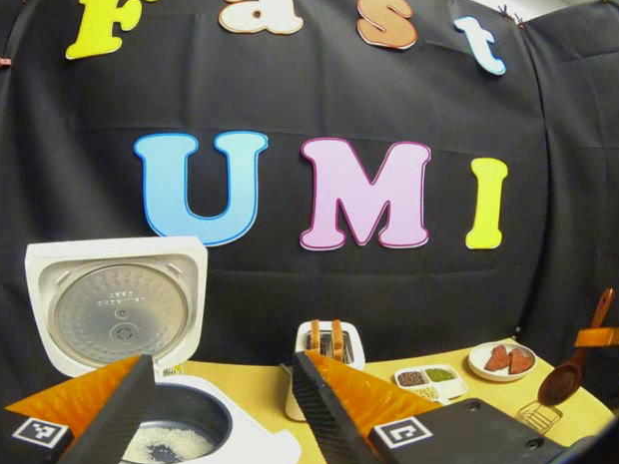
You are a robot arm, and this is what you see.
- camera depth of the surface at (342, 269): 0.81 metres.
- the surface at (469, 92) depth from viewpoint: 0.83 metres.
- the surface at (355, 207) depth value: 0.80 metres.
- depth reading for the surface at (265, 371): 0.73 metres.
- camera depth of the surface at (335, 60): 0.75 metres.
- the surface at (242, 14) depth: 0.69 metres.
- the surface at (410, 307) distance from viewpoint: 0.86 metres.
